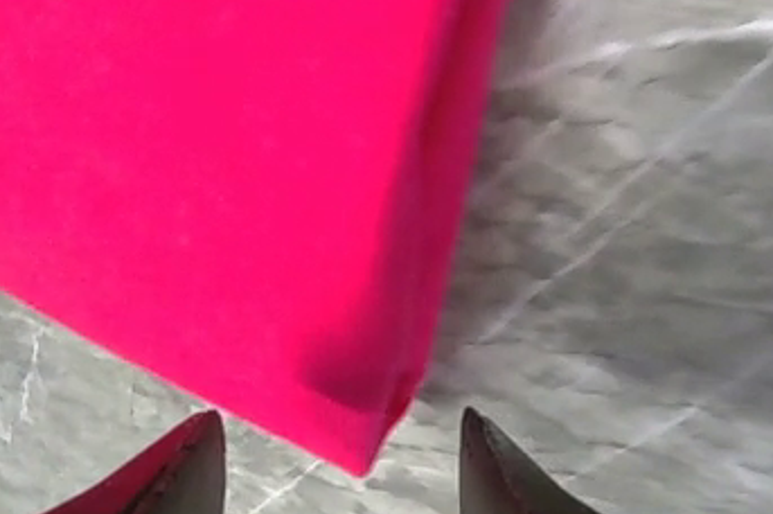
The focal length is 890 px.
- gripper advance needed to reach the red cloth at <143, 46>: 47 mm
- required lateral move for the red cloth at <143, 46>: left
